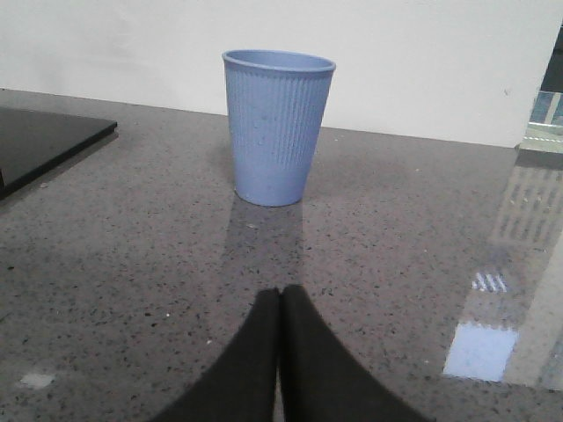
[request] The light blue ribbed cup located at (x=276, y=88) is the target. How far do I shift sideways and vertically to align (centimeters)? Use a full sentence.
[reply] Pointing the fingers straight at the light blue ribbed cup located at (x=276, y=88) calls for a shift of 0.3 centimeters left and 4.1 centimeters up.
